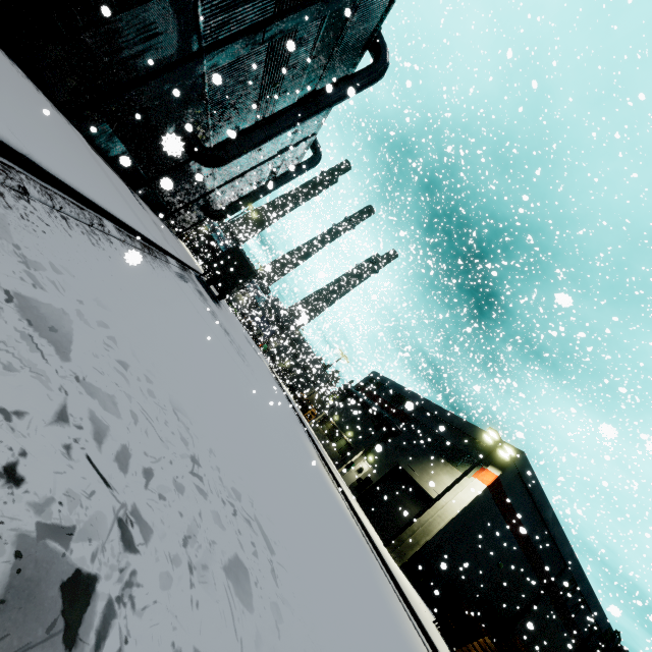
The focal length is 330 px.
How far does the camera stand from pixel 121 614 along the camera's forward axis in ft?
5.00

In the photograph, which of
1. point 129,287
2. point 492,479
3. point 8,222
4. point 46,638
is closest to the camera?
point 46,638

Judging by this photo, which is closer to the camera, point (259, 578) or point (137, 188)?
point (259, 578)

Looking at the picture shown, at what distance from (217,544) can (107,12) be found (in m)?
6.47

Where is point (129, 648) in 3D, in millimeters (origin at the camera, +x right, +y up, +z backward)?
(-876, -1441, -1457)

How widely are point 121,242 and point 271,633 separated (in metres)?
7.48

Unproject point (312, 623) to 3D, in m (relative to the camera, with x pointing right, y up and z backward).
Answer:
(-0.14, -3.13, -3.43)

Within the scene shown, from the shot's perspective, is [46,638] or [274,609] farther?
[274,609]

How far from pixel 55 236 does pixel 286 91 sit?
1839 cm

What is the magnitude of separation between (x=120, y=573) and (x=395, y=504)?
2627 centimetres

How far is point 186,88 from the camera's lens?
12.6 m

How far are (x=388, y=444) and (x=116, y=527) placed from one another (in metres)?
30.4

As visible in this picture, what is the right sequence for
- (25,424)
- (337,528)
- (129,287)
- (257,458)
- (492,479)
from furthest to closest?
(492,479)
(337,528)
(257,458)
(129,287)
(25,424)

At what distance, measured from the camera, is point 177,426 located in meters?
3.51

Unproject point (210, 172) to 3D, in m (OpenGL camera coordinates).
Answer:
(-8.01, 10.62, -22.58)

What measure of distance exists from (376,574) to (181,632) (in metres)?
11.4

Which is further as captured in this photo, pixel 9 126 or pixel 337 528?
pixel 337 528

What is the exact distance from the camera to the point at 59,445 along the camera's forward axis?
1.83 meters

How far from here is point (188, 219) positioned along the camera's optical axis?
30.7 m

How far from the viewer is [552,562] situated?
2398cm

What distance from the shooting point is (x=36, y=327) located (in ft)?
7.60

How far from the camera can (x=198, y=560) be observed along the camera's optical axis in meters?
2.32

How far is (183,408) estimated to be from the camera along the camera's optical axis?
4.05 metres
